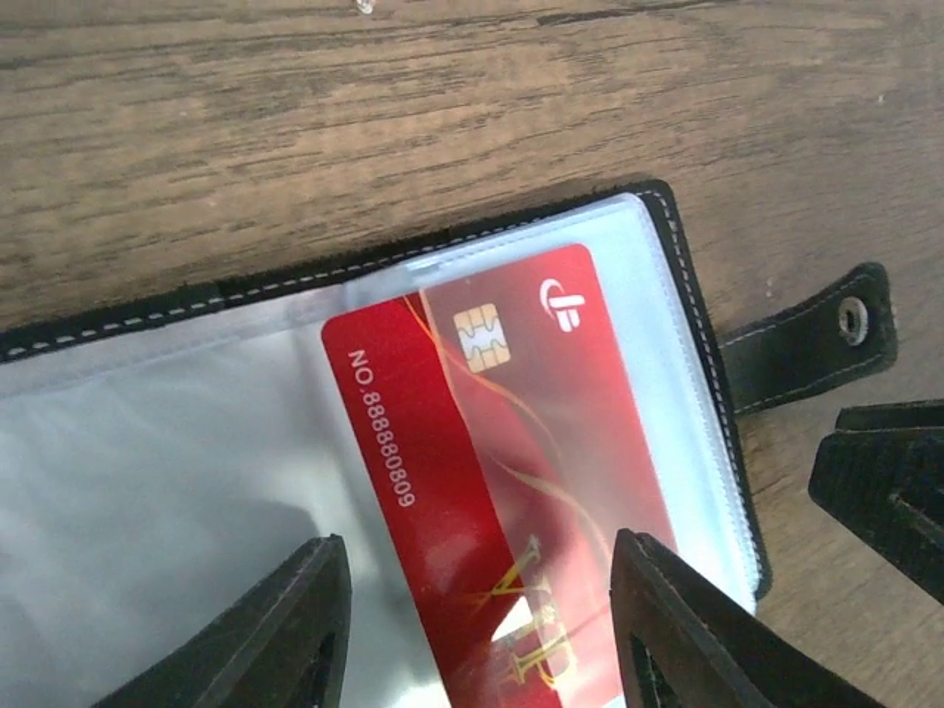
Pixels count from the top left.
Operator: In the gripper's frame of reference, is the red credit card at (483, 384) up or down from the jaws' axis, and how much (inches)? A rough figure will do.
Robot: up: 1 inch
Operator: Estimate depth: the red credit card at (483, 384). (Unit: inches) A rough figure will do.
Robot: 4 inches
